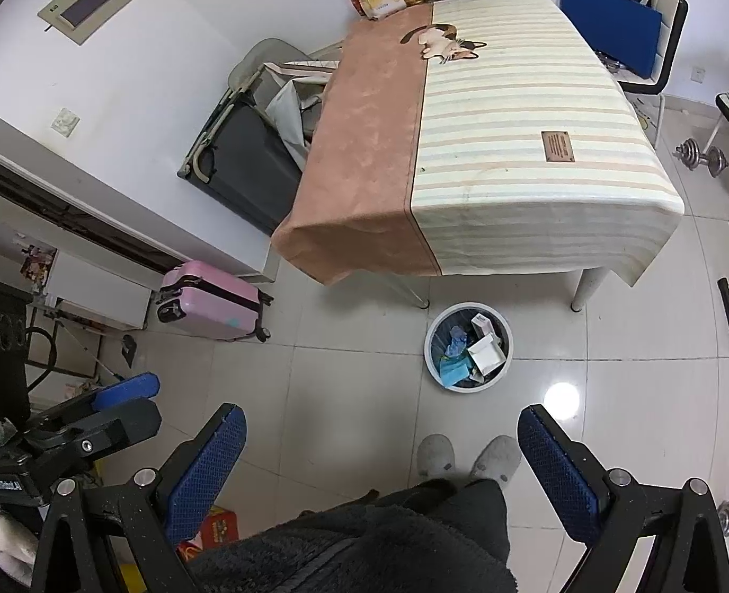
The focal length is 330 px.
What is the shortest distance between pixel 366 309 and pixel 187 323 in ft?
2.54

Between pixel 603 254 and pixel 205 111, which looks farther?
pixel 205 111

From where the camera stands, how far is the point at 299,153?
4.446 ft

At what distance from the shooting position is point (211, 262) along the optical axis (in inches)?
56.13

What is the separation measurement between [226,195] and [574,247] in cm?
123.9

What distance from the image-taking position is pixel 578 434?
2.671ft

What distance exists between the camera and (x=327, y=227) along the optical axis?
59.8cm

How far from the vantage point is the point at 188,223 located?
1145 mm

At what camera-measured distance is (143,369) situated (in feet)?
6.47

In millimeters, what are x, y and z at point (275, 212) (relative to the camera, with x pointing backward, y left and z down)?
(-1423, 409, -385)

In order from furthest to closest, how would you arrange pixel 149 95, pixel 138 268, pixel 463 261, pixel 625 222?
pixel 138 268
pixel 149 95
pixel 463 261
pixel 625 222

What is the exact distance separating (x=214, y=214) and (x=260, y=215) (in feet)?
0.71

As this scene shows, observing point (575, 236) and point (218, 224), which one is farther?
point (218, 224)

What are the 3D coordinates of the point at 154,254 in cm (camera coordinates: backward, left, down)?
(-183.6, 139.3, -29.5)

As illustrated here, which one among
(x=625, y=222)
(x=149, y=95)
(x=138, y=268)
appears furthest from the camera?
(x=138, y=268)

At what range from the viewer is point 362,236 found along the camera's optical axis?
615 millimetres

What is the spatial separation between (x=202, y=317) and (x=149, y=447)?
135.7cm

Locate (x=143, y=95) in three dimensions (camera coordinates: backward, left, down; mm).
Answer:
(-852, 847, -773)

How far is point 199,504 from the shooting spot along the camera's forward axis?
0.06m

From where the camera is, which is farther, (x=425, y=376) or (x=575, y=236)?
(x=425, y=376)

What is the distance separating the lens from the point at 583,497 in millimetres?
58

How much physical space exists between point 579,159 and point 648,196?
0.13 m

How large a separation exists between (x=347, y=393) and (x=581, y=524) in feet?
3.98
